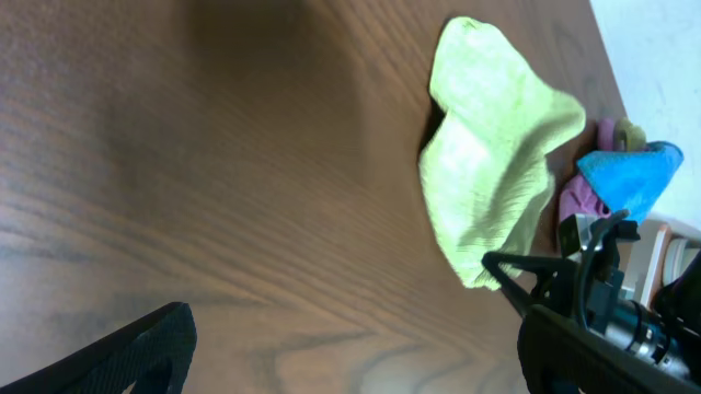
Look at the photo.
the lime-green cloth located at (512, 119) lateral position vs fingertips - 17.2 cm to the right
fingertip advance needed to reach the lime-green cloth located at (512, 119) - 31.1 cm
